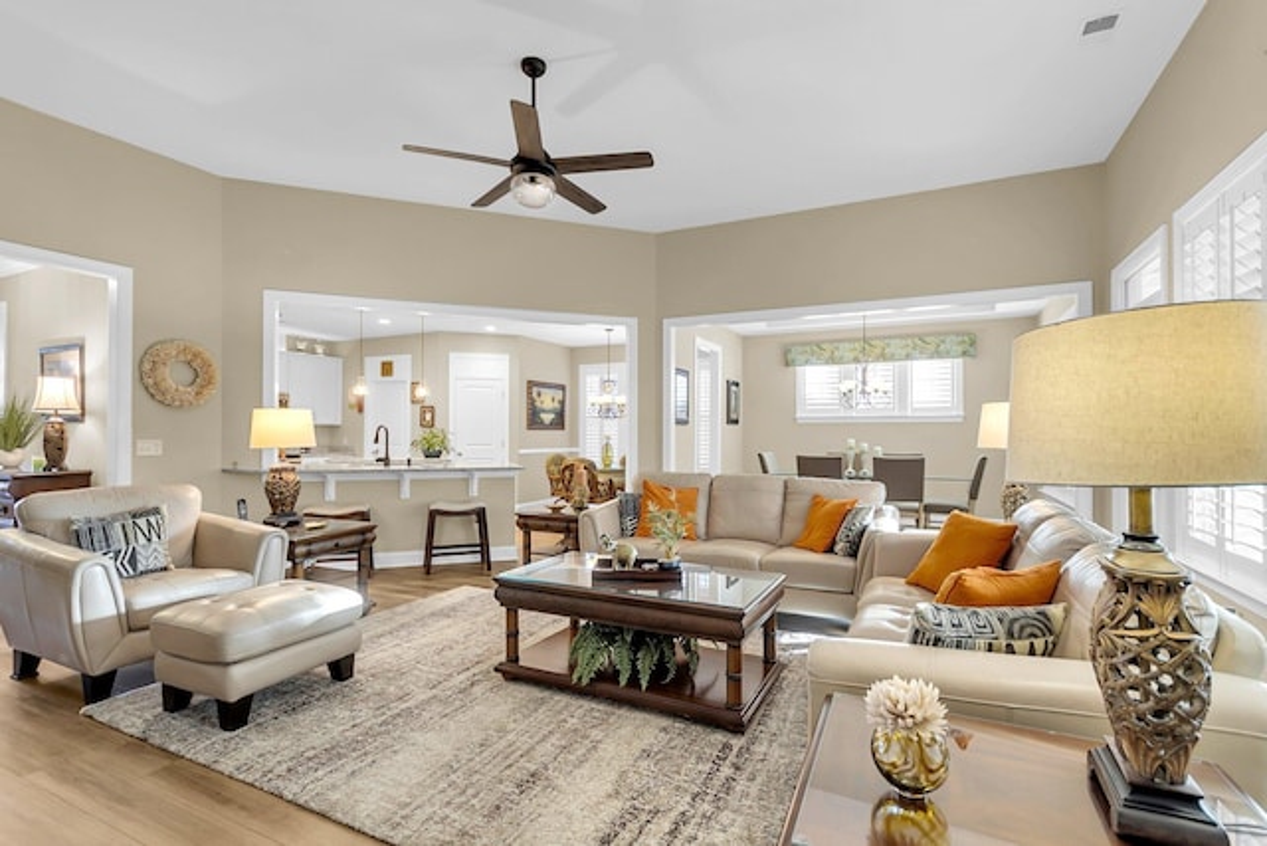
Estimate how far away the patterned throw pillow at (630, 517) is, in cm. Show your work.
Opposite edges: (629, 492), (629, 537)
Physical size ≈ 32.9 cm
Size in pixels = 537 - 492 = 45 px
Focal length ≈ 620 px
Depth = focal length * physical size / size in pixels = 620 * 32.9 / 45 = 453.3 cm
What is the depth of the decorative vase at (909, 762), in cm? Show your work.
Opposite edges: (871, 757), (950, 757)
Physical size ≈ 14.2 cm
Size in pixels = 950 - 871 = 79 px
Depth = focal length * physical size / size in pixels = 620 * 14.2 / 79 = 111.4 cm
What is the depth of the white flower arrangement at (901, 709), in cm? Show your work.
Opposite edges: (864, 700), (947, 709)
Physical size ≈ 15.2 cm
Size in pixels = sqrt((947 - 864)^2 + (709 - 700)^2) = 83 px
Depth = focal length * physical size / size in pixels = 620 * 15.2 / 83 = 113.5 cm
